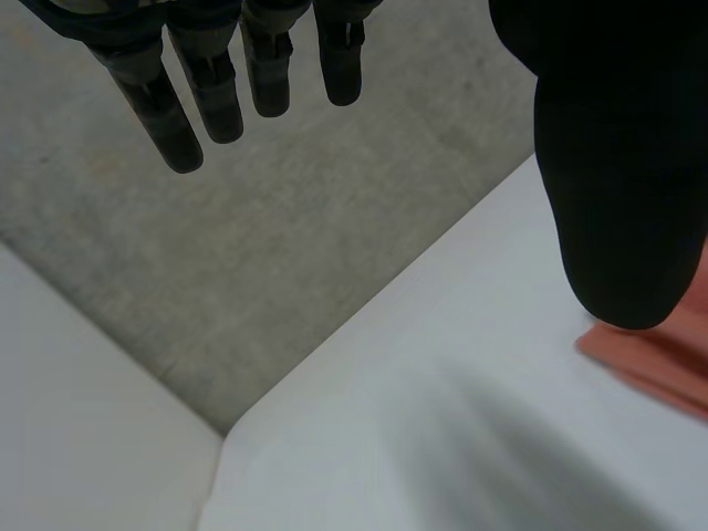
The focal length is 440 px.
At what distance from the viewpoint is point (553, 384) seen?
29.4 cm

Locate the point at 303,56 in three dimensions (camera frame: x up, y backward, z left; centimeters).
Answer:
(30.9, -62.8, 7.5)

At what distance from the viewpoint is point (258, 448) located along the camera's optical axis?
55.7 centimetres

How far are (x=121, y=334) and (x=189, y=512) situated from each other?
0.949 feet

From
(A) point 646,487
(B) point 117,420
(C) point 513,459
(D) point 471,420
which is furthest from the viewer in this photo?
(B) point 117,420

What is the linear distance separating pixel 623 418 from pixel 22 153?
29.27 inches

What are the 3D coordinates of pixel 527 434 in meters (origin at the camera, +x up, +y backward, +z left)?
(-0.107, -0.279, -0.111)

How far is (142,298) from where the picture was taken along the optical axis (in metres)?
0.653

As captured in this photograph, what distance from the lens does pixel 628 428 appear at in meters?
0.235

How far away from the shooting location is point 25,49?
57.0cm

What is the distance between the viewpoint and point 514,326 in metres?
0.371

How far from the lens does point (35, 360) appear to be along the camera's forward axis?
496 mm

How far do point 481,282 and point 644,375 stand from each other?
23.1 cm

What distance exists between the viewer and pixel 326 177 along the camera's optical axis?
664mm

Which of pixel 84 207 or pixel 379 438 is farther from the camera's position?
pixel 84 207

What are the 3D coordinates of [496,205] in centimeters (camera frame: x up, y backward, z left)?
(9.5, -64.1, -20.8)

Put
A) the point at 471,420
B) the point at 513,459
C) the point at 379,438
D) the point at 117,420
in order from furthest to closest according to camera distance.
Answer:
the point at 117,420
the point at 379,438
the point at 471,420
the point at 513,459

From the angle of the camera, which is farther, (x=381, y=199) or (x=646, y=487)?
(x=381, y=199)

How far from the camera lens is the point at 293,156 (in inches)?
25.61

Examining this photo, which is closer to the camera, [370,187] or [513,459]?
[513,459]

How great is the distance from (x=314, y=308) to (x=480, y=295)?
31.3 centimetres

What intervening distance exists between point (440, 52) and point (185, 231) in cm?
47.2

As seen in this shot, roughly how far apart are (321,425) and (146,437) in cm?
24.2
